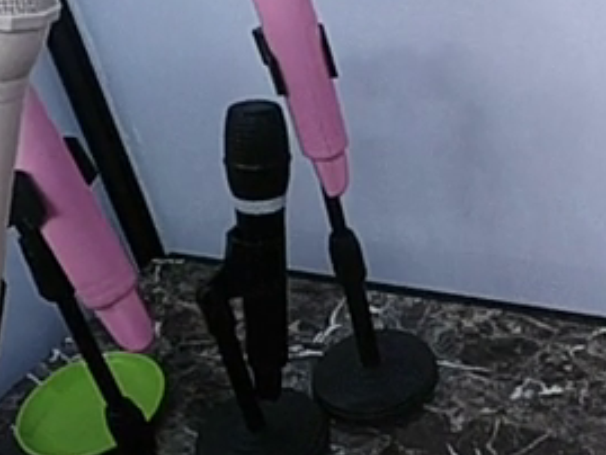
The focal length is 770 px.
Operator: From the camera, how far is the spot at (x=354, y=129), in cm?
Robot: 71.7 cm
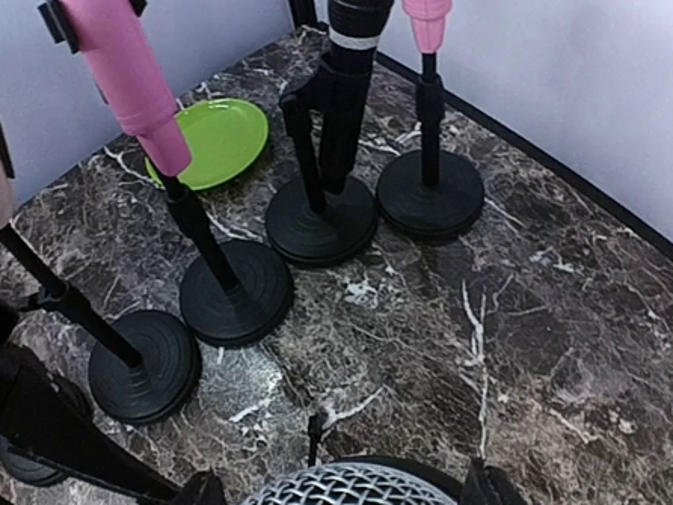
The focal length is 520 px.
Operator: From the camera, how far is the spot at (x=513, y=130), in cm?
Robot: 57.3 cm
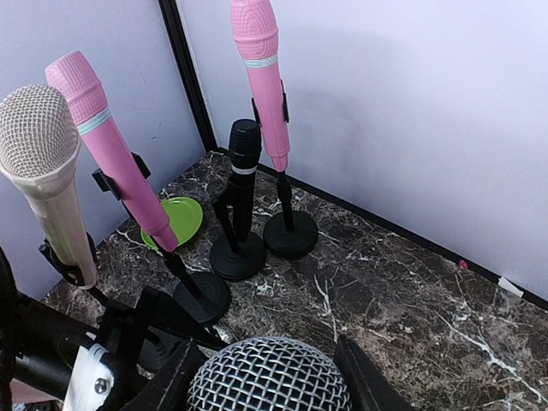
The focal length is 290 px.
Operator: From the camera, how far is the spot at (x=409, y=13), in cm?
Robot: 29.9 cm
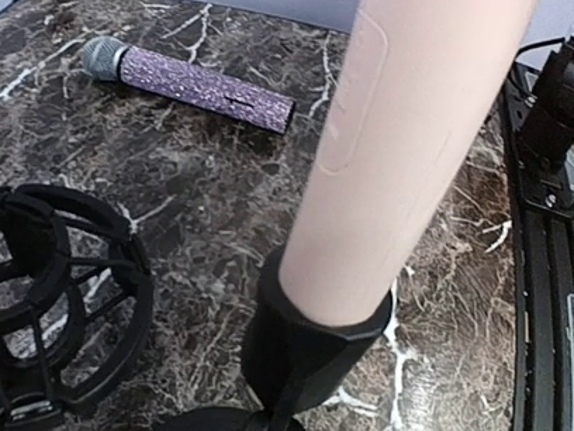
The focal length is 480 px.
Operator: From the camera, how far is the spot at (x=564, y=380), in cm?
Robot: 33.9 cm
